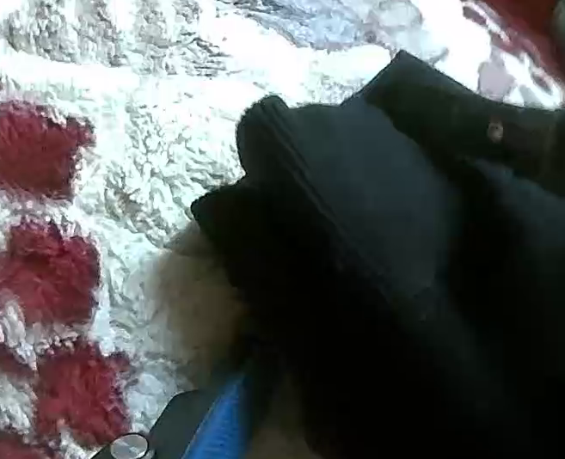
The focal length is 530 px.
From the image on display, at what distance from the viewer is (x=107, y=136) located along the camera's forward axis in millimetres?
130

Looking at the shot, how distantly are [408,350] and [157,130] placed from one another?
8.7 centimetres

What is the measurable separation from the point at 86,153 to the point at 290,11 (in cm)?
10.6

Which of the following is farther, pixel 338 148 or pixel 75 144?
pixel 75 144

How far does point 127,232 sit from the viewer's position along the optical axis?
11.9 cm

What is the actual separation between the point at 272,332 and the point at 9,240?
62mm

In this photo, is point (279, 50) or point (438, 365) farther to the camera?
point (279, 50)

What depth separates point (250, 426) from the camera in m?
0.10

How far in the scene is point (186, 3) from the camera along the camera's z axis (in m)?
0.17

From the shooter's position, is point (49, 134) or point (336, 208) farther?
point (49, 134)

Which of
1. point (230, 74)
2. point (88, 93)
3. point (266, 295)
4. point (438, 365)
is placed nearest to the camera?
point (438, 365)

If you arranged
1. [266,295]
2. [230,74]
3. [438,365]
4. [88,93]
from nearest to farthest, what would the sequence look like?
[438,365] < [266,295] < [88,93] < [230,74]

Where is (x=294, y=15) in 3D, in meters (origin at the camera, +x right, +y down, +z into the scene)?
(0.002, -0.082, 0.192)

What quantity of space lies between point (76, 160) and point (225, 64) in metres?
0.06

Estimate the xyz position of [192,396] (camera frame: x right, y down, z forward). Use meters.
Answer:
(-0.018, 0.031, 0.096)

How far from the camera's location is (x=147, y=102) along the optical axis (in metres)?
0.14

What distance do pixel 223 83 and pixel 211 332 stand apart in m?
0.08

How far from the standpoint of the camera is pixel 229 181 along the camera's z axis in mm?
138

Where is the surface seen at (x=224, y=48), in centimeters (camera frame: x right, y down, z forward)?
(-2.1, -5.8, 16.5)

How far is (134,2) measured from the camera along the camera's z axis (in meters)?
0.16

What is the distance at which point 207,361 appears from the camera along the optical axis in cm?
11.3

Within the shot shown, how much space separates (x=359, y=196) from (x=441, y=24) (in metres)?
0.20

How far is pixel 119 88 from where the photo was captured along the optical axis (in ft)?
0.46
